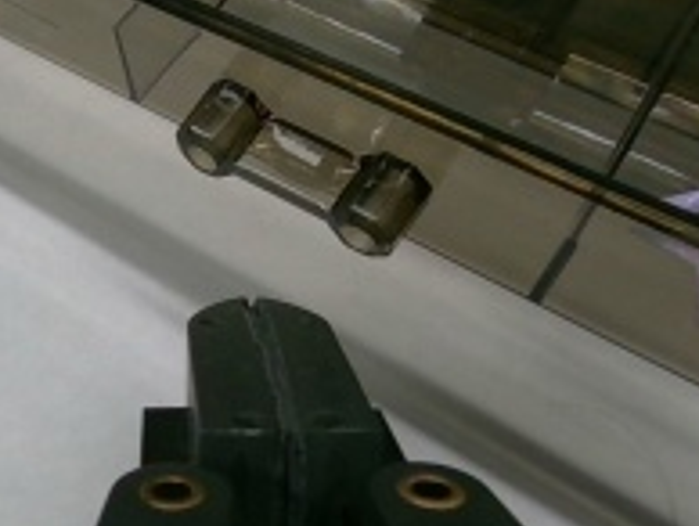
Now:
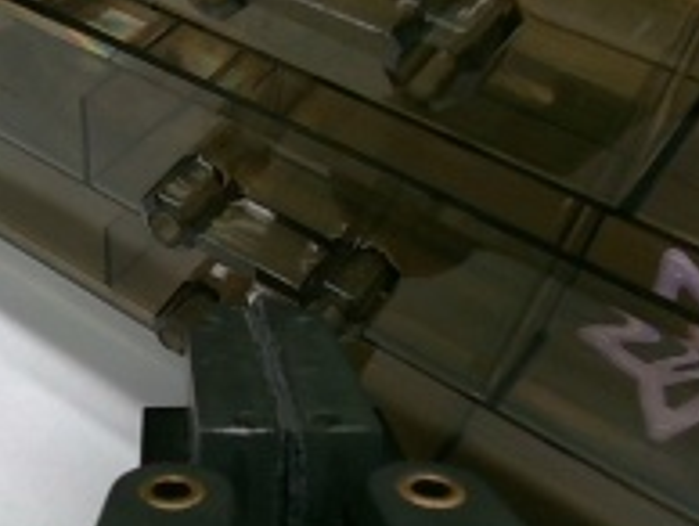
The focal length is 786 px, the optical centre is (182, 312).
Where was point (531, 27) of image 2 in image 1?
moved
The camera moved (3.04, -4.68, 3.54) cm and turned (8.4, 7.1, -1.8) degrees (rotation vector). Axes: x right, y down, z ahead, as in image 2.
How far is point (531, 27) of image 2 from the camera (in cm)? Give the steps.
Same point in image 1: it moved, so can't triangulate
Depth ≈ 7.7 cm
